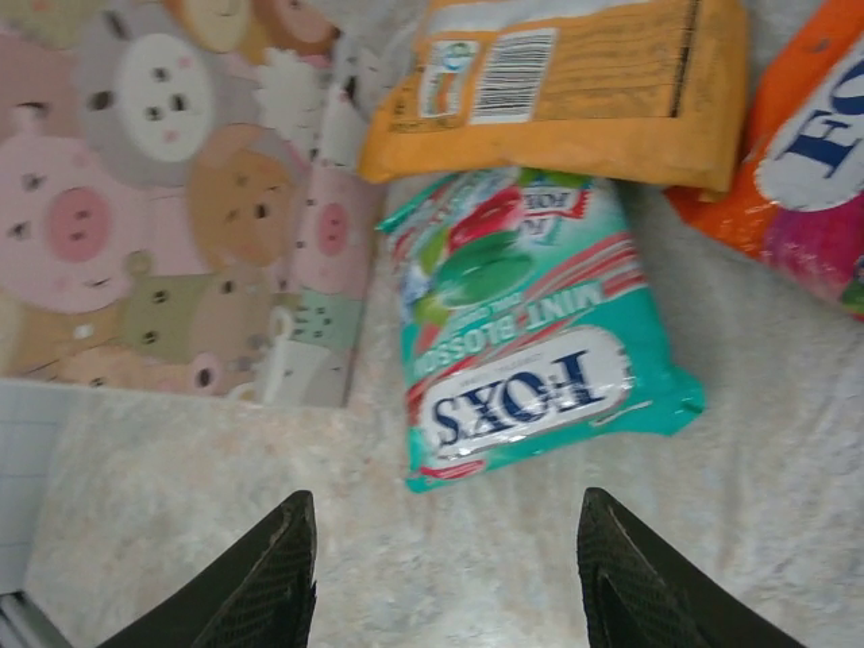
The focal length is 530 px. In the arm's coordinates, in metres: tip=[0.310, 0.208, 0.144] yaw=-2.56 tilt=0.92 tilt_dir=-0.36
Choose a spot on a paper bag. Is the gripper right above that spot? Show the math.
Paper bag: at (162, 203)
Where the gripper would land: (669, 484)
Offset right in the picture ~ -0.148 m
Offset up in the picture ~ 0.112 m
Picture right, in the arm's axes = (cos(yaw), sin(yaw)) = (cos(-2.56), sin(-2.56)) = (-0.836, -0.549)
Picture up, in the arm's axes = (-sin(yaw), cos(yaw)) = (0.549, -0.836)
Move = offset right * picture right + offset up * picture up = -0.148 * (-0.836, -0.549) + 0.112 * (0.549, -0.836) = (0.185, -0.012) m
Goal = tip + move = (0.310, 0.208) + (0.185, -0.012) = (0.495, 0.196) m
Distance to move = sqrt(0.185**2 + (-0.012)**2) = 0.185 m
Lined up (within 0.02 m)? 0.185 >= 0.02, so no
